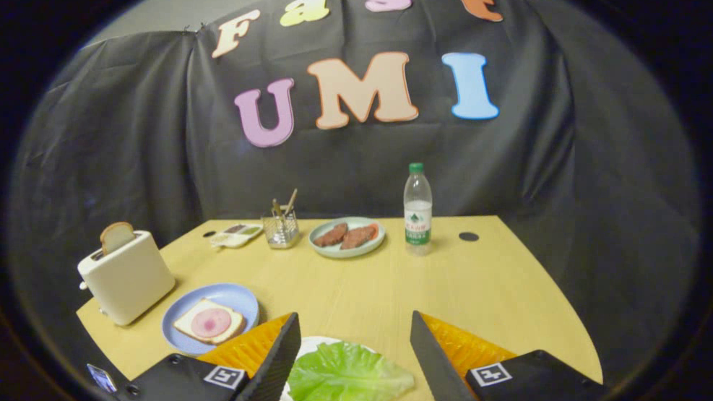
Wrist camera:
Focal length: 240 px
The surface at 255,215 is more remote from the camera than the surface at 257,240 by 36.6 cm.
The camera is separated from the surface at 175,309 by 33.9 cm.
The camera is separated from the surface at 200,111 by 101.4 cm.
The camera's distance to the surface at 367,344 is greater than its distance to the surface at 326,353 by 4.4 cm.
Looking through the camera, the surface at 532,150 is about 68.7 cm away.
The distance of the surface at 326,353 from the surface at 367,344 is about 7.4 cm.
